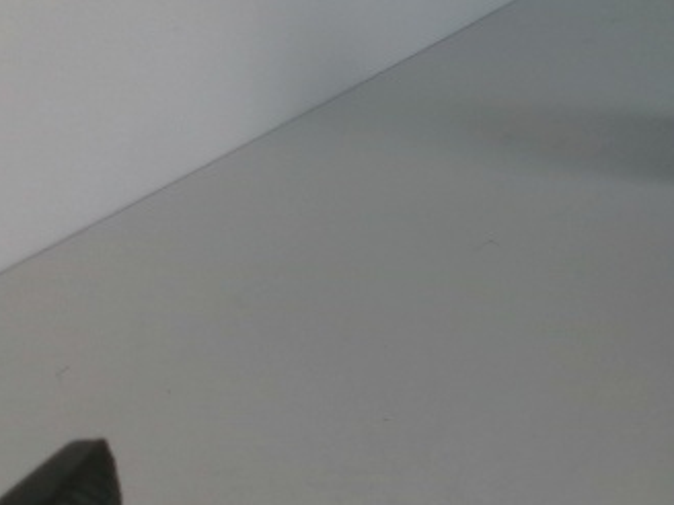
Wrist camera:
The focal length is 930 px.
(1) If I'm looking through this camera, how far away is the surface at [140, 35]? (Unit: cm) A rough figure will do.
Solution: I'd estimate 62 centimeters.
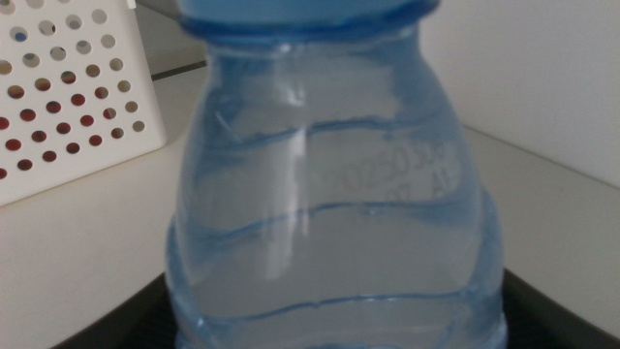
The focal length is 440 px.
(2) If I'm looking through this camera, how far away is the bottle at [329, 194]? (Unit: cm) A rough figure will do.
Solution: I'd estimate 28 centimeters.
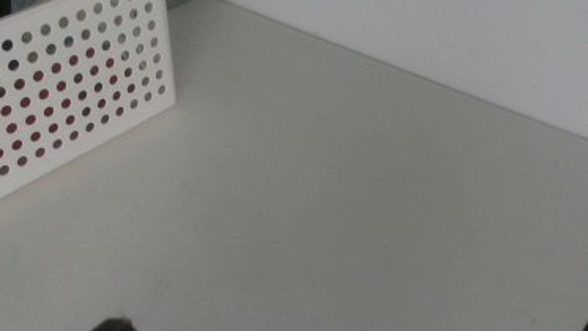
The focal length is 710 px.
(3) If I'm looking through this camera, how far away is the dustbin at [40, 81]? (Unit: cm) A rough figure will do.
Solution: I'd estimate 55 centimeters.
